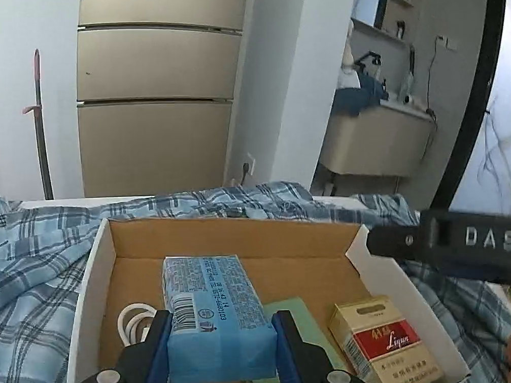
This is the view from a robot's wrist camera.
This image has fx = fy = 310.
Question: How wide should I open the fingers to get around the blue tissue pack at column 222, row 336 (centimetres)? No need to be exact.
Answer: about 4cm

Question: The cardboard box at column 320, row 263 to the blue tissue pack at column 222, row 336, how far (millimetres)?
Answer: about 210mm

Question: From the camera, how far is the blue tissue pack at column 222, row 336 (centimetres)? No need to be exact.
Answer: about 11cm

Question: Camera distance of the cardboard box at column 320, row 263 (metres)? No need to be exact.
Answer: about 0.29m

